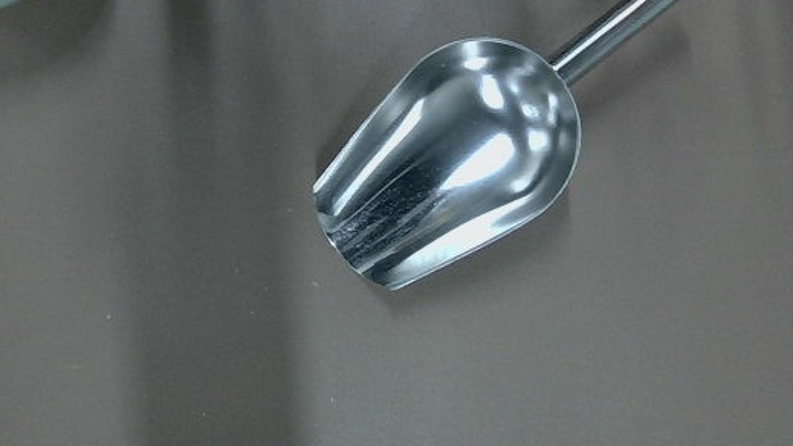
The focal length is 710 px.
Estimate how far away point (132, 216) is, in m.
0.391
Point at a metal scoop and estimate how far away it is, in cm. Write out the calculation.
Pixel: (468, 150)
Edges: (464, 40), (577, 153)
Size in the image = sqrt((577 - 464)^2 + (153 - 40)^2) = 160 px
True size: about 8.0 cm
Depth = focal length * true size / size in the image = 710 * 8.0 / 160 = 35.5 cm
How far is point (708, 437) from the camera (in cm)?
38.2
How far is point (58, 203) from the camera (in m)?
0.392
